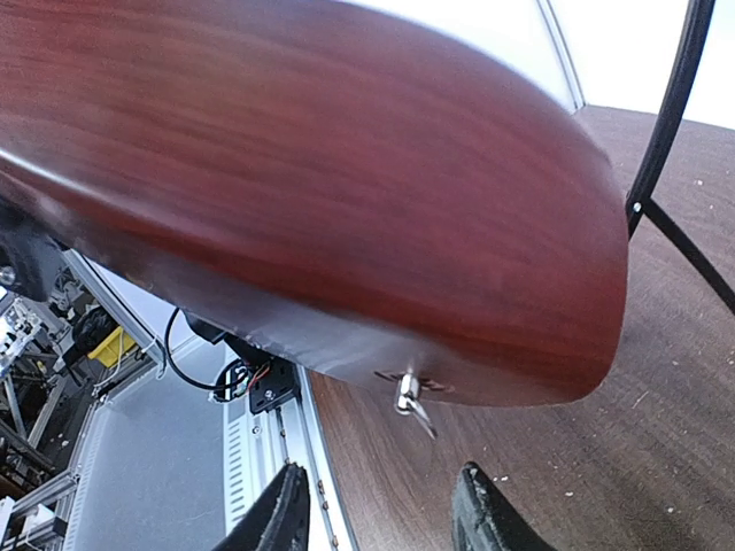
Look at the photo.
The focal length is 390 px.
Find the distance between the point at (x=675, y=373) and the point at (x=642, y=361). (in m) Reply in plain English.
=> It comes to 0.031 meters.
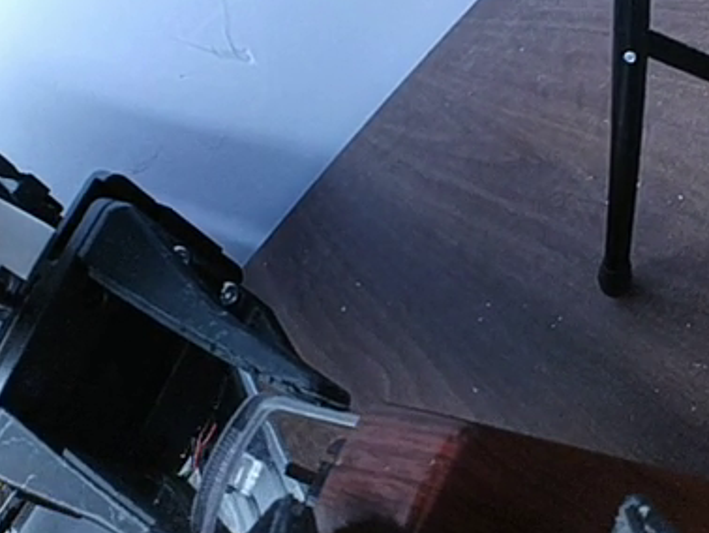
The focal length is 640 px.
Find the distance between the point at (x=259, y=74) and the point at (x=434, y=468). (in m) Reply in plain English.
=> It comes to 0.627 meters.
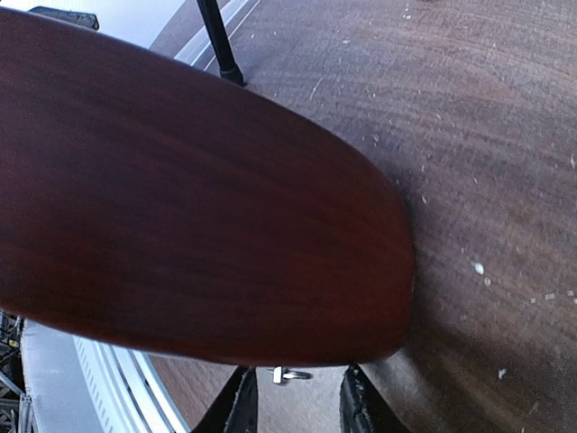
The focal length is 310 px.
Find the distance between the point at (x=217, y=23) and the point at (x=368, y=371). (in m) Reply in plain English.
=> It comes to 0.228 meters.
